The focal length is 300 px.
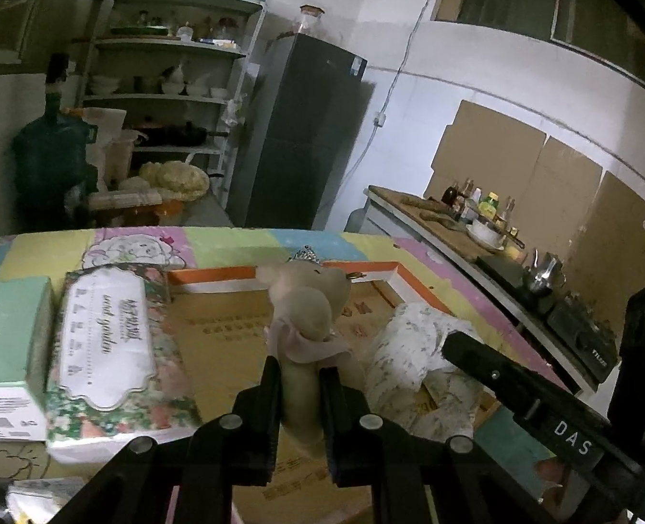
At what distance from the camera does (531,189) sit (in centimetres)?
114.4

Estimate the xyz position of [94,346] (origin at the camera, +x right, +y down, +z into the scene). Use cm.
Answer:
(-12.3, 4.3, 11.9)

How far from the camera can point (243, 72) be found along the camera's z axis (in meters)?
1.52

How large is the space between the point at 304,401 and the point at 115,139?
1.33 meters

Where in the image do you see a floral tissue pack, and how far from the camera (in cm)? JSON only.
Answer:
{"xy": [108, 337], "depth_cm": 12.8}

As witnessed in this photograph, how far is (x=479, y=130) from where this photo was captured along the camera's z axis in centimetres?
133.4

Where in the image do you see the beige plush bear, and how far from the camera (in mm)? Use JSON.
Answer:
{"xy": [305, 303], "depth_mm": 116}

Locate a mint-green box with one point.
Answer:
(0, 337)

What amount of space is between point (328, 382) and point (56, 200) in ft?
3.15

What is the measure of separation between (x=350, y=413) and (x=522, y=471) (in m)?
0.28

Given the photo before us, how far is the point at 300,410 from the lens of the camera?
94mm

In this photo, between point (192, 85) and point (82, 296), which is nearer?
point (82, 296)

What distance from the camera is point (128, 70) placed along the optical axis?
4.235 feet

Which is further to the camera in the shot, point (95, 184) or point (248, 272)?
point (95, 184)

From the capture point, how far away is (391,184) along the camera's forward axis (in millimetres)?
1910

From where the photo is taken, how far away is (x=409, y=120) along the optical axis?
1733mm

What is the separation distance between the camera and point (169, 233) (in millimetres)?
348

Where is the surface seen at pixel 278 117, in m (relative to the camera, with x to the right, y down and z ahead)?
(-0.261, -0.918, 1.685)

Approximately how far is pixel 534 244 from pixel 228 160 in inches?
81.52
